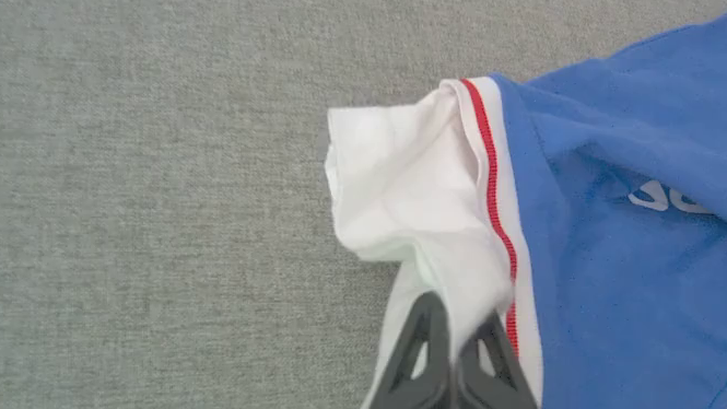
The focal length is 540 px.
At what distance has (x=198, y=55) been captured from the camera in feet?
0.667

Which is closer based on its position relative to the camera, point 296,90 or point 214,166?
point 214,166

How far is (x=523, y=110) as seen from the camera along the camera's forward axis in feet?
0.607

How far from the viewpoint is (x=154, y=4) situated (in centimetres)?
21.1

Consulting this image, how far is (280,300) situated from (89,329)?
0.050 meters

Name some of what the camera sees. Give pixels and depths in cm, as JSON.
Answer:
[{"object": "white sleeve", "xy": [410, 177], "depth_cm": 16.2}]

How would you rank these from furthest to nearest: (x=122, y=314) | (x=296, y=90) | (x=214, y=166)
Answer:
1. (x=296, y=90)
2. (x=214, y=166)
3. (x=122, y=314)

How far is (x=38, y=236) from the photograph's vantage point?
166mm

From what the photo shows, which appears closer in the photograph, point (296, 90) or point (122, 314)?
point (122, 314)

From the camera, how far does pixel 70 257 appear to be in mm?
164

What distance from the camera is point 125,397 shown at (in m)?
0.152

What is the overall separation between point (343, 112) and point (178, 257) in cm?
6.6

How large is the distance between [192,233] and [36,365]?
0.052 m

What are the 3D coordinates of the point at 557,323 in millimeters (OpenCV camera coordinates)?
(63, 39, 167)

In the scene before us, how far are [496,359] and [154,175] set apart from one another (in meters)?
0.131

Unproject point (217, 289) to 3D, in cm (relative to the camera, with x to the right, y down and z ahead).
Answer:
(-4.2, 2.5, 16.7)

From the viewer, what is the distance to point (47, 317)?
157 millimetres

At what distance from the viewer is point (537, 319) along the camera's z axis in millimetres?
154
